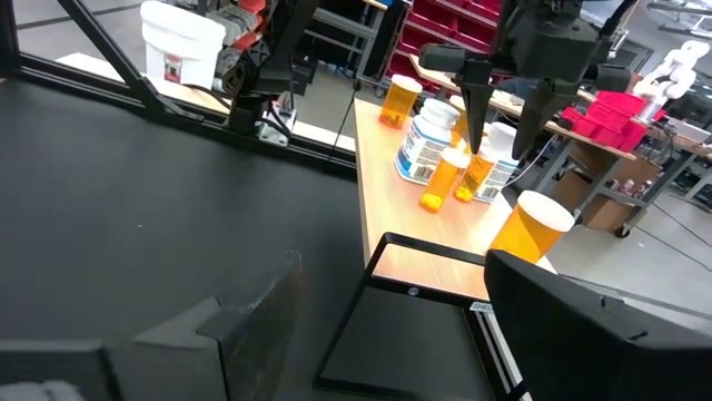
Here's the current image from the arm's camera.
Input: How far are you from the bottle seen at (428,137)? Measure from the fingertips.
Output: approx. 280mm
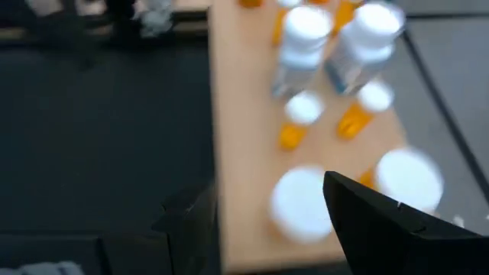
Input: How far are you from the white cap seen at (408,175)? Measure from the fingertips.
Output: approx. 119mm
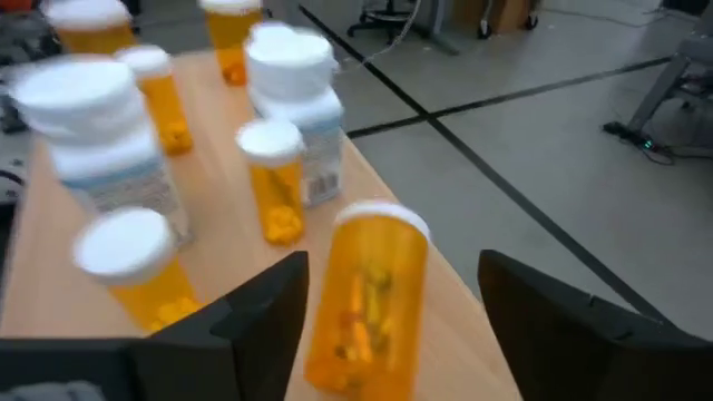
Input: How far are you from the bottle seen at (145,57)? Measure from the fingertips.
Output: approx. 184mm
